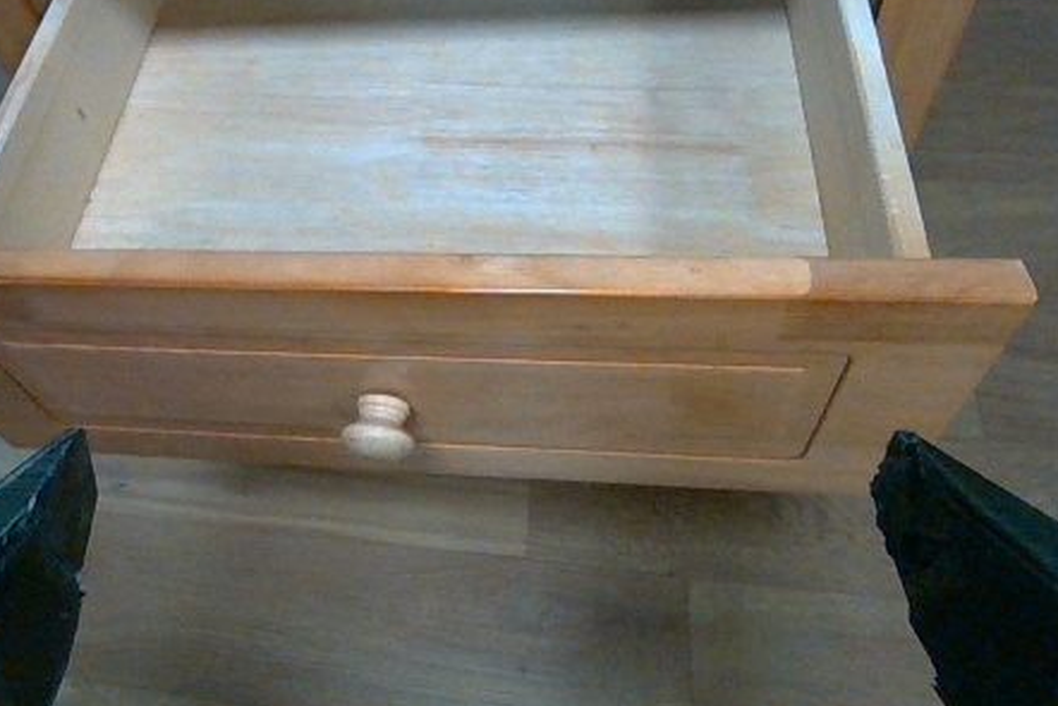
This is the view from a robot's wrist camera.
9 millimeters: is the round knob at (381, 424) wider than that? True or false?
true
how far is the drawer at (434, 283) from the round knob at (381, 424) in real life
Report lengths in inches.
about 3.0 inches
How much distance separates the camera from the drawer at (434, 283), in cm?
about 28.3 centimeters
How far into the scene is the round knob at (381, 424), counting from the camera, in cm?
about 33.6 centimeters
